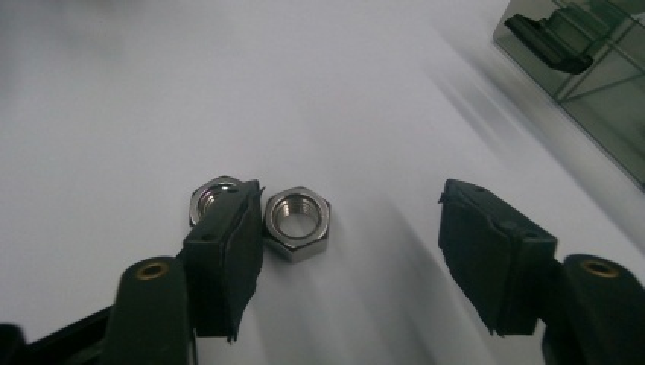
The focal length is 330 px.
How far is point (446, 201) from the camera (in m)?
0.090
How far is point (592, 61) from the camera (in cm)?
12.1
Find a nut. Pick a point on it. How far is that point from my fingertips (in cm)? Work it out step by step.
Where the fingertips would meet: pixel (348, 201), depth ~ 11.2 cm
Nut: pixel (297, 201), depth ~ 11.3 cm
Forward = object depth - fingertip depth = 11.3 - 11.2 = 0.1 cm
Right of the fingertips ~ -1.7 cm
Down from the fingertips ~ 0.0 cm
Total distance = sqrt(forward**2 + right**2 + down**2) = sqrt(0.1**2 + (-1.7)**2 + 0.0**2) = 1.7 cm
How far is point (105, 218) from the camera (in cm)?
11.5
